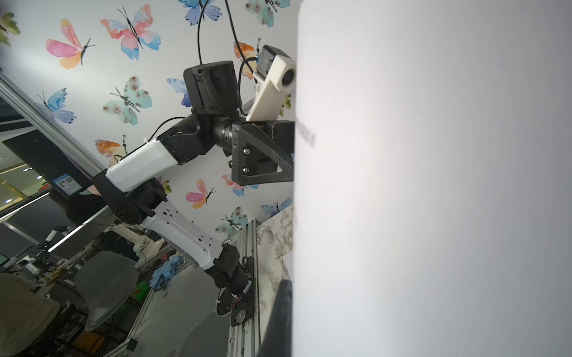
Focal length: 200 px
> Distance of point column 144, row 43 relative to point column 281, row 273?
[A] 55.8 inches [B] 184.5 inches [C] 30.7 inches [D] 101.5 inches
C
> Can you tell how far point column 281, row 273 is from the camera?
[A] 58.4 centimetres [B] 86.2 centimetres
A
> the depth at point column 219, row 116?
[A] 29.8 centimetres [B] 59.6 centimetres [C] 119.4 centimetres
A
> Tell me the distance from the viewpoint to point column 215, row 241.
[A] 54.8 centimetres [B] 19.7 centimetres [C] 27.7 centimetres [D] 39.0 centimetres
A
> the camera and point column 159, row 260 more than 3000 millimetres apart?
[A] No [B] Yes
A
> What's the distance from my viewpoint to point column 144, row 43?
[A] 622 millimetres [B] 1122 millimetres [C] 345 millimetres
A
